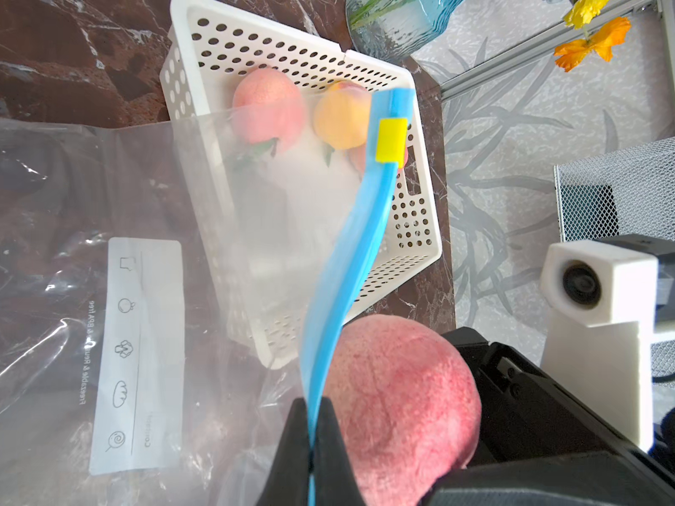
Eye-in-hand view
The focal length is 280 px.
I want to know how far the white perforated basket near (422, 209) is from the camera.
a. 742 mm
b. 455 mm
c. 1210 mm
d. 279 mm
b.

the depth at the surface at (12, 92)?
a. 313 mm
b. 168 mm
b.

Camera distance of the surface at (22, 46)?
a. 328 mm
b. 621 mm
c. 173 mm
c.

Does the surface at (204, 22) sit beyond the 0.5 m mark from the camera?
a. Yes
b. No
b.

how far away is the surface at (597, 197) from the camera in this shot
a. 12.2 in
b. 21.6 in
b.

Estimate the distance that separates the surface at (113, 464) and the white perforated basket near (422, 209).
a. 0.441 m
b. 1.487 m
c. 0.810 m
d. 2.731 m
a.

